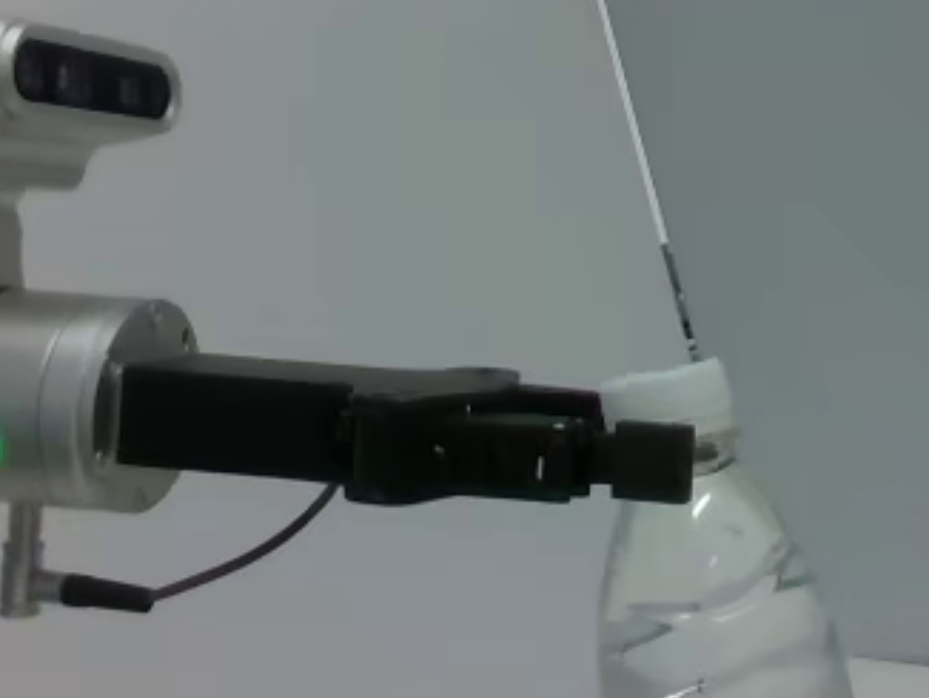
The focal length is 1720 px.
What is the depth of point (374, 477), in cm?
40.9
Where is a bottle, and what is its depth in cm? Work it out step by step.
Location: (725, 676)
Edge pixels: (603, 639), (822, 598)
Apparent span = √((822 − 603)² + (639 − 598)²) = 223 px
Physical span ≈ 5.5 cm
Depth = focal length × physical span ÷ apparent span = 1720 × 5.5 ÷ 223 = 42.4 cm
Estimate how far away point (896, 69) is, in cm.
77.5
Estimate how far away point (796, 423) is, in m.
0.894
